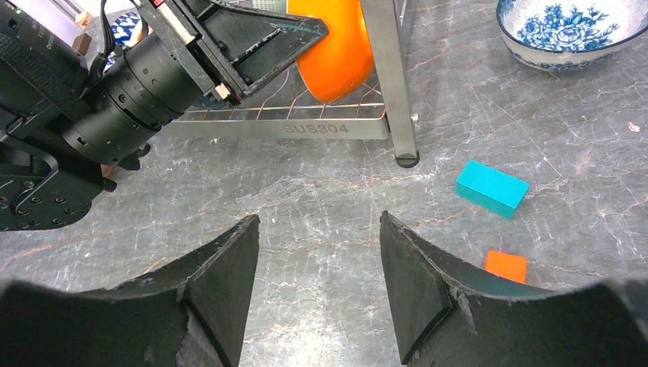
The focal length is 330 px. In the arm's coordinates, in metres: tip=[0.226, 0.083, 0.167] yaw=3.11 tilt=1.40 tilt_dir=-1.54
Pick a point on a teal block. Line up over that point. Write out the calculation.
Teal block: at (487, 186)
Where the gripper would land: (383, 290)
Error right in the picture ≈ 0.096 m
Error up in the picture ≈ 0.071 m
Picture right, in the arm's axes = (cos(yaw), sin(yaw)) = (cos(3.11), sin(3.11)) = (-1.000, 0.032)
Picture up, in the arm's axes = (-sin(yaw), cos(yaw)) = (-0.032, -1.000)
Move = error right × picture right + error up × picture up = 0.096 × (-1.000, 0.032) + 0.071 × (-0.032, -1.000) = (-0.098, -0.068) m
New position = tip + move = (0.226, 0.083) + (-0.098, -0.068) = (0.128, 0.015) m
Distance to move = √((-0.098)² + (-0.068)²) = 0.119 m
Lined up to begin with (within 0.02 m)? 0.119 ≥ 0.02, so no
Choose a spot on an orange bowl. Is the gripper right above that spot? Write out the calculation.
Orange bowl: at (336, 64)
Where the gripper would land: (383, 290)
Error right in the picture ≈ -0.004 m
Error up in the picture ≈ 0.160 m
Picture right, in the arm's axes = (cos(yaw), sin(yaw)) = (cos(3.11), sin(3.11)) = (-1.000, 0.032)
Picture up, in the arm's axes = (-sin(yaw), cos(yaw)) = (-0.032, -1.000)
Move = error right × picture right + error up × picture up = -0.004 × (-1.000, 0.032) + 0.160 × (-0.032, -1.000) = (-0.001, -0.160) m
New position = tip + move = (0.226, 0.083) + (-0.001, -0.160) = (0.225, -0.077) m
Distance to move = √((-0.001)² + (-0.160)²) = 0.160 m
Lined up (within 0.02 m)? 0.160 ≥ 0.02, so no
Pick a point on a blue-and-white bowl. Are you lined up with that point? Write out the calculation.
Blue-and-white bowl: at (563, 34)
Where the gripper would land: (383, 290)
Error right in the picture ≈ 0.202 m
Error up in the picture ≈ 0.229 m
Picture right, in the arm's axes = (cos(yaw), sin(yaw)) = (cos(3.11), sin(3.11)) = (-1.000, 0.032)
Picture up, in the arm's axes = (-sin(yaw), cos(yaw)) = (-0.032, -1.000)
Move = error right × picture right + error up × picture up = 0.202 × (-1.000, 0.032) + 0.229 × (-0.032, -1.000) = (-0.209, -0.223) m
New position = tip + move = (0.226, 0.083) + (-0.209, -0.223) = (0.017, -0.140) m
Distance to move = √((-0.209)² + (-0.223)²) = 0.306 m
Lined up (within 0.02 m)? 0.306 ≥ 0.02, so no
